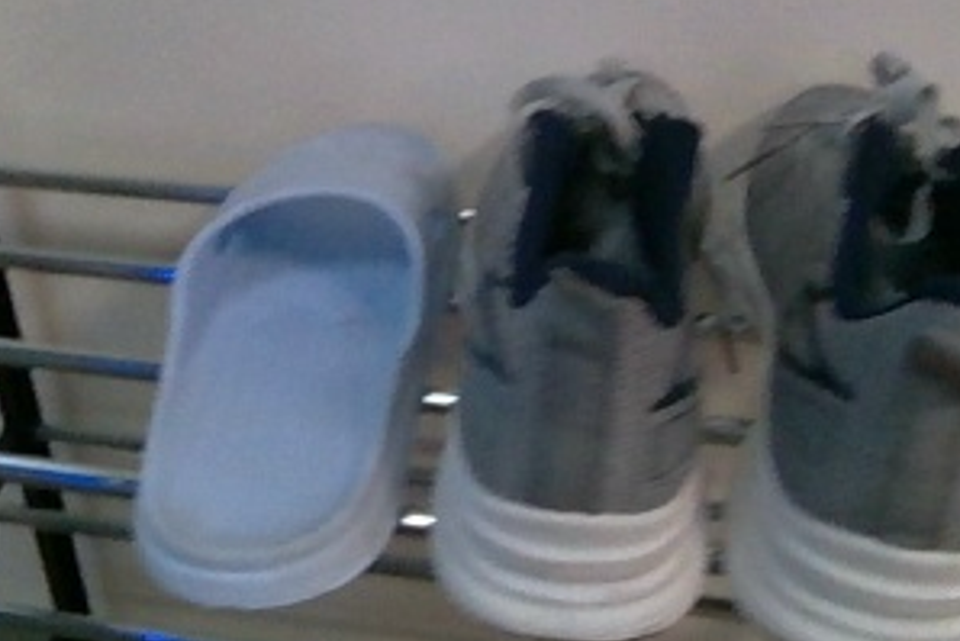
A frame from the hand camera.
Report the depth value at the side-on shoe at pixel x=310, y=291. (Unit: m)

Approximately 0.464 meters.

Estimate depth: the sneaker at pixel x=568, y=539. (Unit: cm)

Approximately 37.1 centimeters.

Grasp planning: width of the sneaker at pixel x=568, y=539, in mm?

Approximately 67 millimeters.

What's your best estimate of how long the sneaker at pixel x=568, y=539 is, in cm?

Approximately 18.5 centimeters.

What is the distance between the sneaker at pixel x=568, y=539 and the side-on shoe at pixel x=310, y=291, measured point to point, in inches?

Approximately 5.5 inches.

